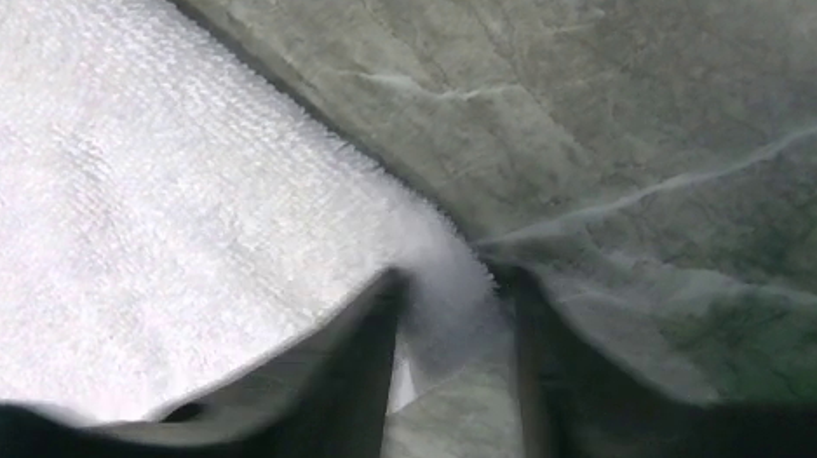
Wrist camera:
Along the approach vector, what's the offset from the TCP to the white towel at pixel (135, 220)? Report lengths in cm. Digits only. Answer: 1.0
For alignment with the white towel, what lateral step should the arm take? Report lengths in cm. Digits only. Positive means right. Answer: -7.0
